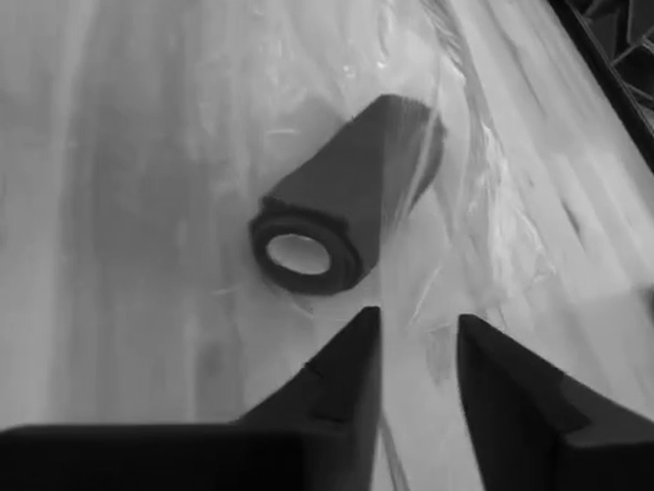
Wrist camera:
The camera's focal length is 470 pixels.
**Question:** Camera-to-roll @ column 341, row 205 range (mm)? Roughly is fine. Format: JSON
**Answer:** {"answer_mm": 149}

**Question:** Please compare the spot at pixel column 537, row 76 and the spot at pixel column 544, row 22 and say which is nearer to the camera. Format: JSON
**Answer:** {"answer": "spot at pixel column 537, row 76"}

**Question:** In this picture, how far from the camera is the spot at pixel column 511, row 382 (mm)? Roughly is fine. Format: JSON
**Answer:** {"answer_mm": 70}

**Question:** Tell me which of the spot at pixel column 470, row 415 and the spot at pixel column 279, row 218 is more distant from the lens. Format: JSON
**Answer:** {"answer": "spot at pixel column 279, row 218"}

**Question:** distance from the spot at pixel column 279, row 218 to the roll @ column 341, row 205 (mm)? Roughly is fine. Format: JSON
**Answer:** {"answer_mm": 21}

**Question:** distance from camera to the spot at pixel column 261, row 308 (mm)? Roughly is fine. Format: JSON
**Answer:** {"answer_mm": 174}

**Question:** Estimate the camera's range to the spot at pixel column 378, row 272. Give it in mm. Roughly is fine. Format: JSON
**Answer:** {"answer_mm": 211}

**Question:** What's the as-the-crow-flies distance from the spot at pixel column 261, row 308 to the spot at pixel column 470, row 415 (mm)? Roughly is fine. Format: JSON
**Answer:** {"answer_mm": 100}

